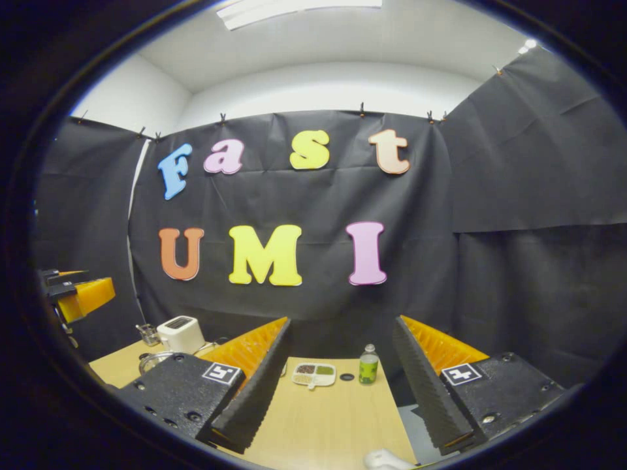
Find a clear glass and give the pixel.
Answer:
(148, 334)

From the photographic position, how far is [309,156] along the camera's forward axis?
3.295 ft

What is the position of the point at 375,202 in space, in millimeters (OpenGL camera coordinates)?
(287, 178, -943)

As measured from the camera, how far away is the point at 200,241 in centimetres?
95.9

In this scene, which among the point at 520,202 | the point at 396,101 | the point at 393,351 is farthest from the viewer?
the point at 396,101

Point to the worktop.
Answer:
(327,424)

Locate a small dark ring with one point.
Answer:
[347, 376]

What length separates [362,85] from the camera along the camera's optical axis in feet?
3.417

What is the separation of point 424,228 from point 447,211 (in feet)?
0.543

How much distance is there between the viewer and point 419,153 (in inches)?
35.80

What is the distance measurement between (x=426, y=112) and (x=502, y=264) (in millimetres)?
1097

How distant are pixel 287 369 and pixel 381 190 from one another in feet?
3.277

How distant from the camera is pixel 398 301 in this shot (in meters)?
0.872

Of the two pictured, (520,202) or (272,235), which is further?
(272,235)

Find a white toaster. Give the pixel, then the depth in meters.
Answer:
(181, 333), 0.665 meters

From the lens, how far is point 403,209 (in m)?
0.897

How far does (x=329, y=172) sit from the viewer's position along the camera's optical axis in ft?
3.211

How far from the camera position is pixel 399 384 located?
0.802 m

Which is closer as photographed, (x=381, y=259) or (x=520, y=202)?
(x=520, y=202)

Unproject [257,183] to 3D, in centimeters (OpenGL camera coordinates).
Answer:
(-28.3, 28.8, -99.5)

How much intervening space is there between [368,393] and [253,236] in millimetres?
880
